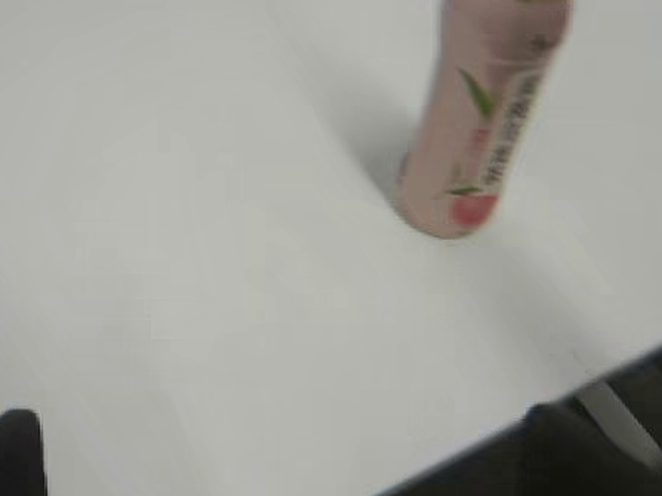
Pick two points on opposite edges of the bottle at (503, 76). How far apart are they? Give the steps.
True span ~ 4.2 cm
Endpoints: (440, 61), (539, 85)
Span in pixels = sqrt((539 - 440)**2 + (85 - 61)**2) = 102 px
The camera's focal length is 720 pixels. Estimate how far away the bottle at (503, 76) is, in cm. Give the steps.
Distance from the camera = focal length * true span / span in pixels = 720 * 4.2 / 102 = 29.6 cm
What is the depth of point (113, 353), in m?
0.328
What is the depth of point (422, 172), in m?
0.356
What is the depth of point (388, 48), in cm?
46.5
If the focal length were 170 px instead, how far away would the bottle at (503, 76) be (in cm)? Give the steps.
Distance from the camera = focal length * true span / span in pixels = 170 * 4.2 / 102 = 7.0 cm
